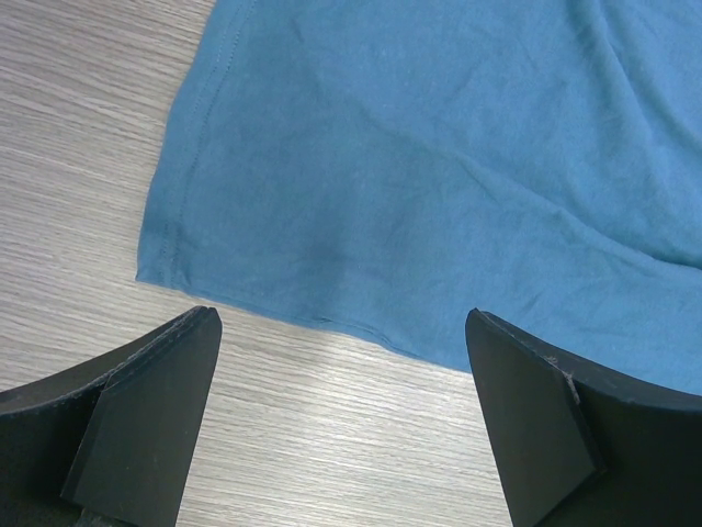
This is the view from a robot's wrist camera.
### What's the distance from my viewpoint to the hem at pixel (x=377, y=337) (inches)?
The depth is 9.8 in.

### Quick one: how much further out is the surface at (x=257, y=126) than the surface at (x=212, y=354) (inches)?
3.6 in, approximately.

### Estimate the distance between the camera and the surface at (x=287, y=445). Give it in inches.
I'd say 9.9 in.

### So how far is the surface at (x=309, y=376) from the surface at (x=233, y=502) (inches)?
I'd say 3.5 in.

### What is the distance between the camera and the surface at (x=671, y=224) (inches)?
About 10.2 in from the camera.

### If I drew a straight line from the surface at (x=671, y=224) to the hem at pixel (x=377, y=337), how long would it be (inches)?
Looks like 7.5 in.

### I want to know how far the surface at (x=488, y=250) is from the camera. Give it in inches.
Close to 9.9 in.

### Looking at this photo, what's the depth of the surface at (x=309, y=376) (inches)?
Close to 9.8 in.

